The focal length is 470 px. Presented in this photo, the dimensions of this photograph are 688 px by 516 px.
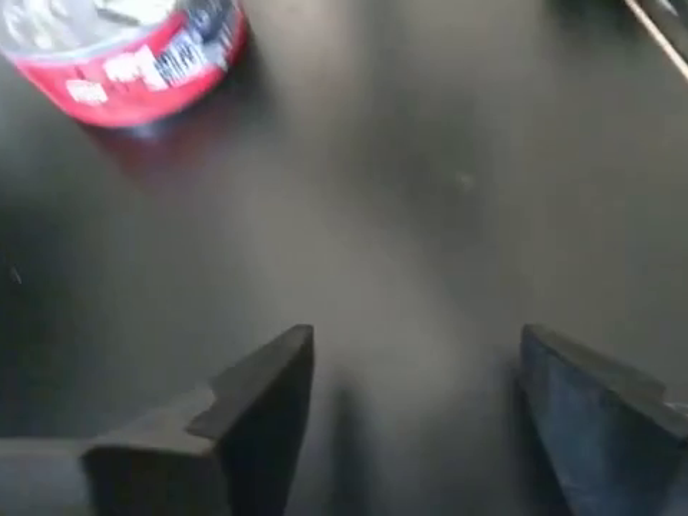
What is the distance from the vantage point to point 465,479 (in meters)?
0.111

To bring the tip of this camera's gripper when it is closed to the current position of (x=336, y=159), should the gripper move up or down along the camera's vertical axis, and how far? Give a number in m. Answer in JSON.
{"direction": "up", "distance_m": 0.053}

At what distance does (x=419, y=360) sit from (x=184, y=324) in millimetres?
71

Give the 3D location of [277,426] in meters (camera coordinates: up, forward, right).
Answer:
(-0.028, 0.079, -0.011)

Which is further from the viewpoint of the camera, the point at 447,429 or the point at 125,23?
the point at 125,23

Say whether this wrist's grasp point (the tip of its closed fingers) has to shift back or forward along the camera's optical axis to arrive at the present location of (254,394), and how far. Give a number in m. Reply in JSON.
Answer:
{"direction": "back", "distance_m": 0.038}

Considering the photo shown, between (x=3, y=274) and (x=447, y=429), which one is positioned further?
(x=3, y=274)

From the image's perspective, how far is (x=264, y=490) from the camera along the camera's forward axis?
2.90 inches

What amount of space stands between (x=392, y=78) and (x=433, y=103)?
20mm

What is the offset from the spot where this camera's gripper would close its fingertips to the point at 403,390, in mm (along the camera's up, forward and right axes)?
(-15, 14, -2)

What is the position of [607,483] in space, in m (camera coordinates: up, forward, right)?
(-0.036, 0.070, 0.042)

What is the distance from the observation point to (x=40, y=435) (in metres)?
0.135

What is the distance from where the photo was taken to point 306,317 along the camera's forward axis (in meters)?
0.136

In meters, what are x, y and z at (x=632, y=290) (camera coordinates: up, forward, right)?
(-0.009, 0.122, 0.079)

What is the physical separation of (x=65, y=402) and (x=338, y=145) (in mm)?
114

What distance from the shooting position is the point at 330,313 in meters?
0.135

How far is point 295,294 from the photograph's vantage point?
0.140 m

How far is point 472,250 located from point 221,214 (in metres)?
0.082

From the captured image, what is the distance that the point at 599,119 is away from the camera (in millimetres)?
145

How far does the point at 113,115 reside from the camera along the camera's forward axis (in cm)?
17.2

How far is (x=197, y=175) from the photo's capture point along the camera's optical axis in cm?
16.4

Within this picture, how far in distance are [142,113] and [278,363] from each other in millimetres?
130

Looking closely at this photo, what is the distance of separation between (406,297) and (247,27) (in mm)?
129

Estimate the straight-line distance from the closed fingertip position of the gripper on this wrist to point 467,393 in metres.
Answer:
0.024
